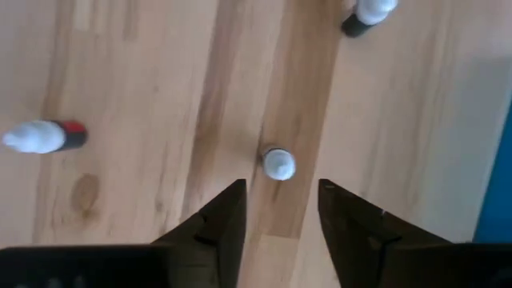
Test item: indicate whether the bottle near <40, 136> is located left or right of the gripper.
Left.

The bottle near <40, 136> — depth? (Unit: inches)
Roughly 5 in.

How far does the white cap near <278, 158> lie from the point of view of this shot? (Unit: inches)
Roughly 6 in.

